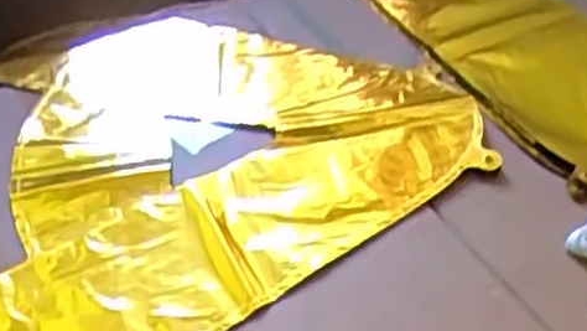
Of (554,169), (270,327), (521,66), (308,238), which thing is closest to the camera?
(270,327)

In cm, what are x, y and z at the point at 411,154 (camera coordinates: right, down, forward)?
(7.4, -0.7, 52.3)

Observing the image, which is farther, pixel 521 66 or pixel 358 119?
pixel 521 66

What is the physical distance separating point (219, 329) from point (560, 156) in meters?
0.243

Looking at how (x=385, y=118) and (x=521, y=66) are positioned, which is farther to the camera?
(x=521, y=66)

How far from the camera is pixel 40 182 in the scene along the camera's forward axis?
53.4cm

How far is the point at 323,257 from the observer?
1.518ft

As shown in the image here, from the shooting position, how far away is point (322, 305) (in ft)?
1.418

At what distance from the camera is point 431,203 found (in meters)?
0.488

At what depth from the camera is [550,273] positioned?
44.9 cm

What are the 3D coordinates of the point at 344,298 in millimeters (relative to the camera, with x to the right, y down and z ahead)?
(27, 69, 434)

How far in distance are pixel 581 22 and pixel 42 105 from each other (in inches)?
15.88

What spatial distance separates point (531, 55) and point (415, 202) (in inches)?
7.87

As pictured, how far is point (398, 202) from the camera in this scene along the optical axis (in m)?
0.494

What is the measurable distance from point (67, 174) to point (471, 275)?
0.258m

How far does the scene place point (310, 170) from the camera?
1.642 feet

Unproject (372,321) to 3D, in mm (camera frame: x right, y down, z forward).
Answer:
(40, 79, 419)

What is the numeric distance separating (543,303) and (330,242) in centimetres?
12.0

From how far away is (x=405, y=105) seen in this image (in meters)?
0.566

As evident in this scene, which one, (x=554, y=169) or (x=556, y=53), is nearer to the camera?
(x=554, y=169)

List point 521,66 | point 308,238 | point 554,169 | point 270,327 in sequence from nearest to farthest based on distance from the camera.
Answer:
1. point 270,327
2. point 308,238
3. point 554,169
4. point 521,66

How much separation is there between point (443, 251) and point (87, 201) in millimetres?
209

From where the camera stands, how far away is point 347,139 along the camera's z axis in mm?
529
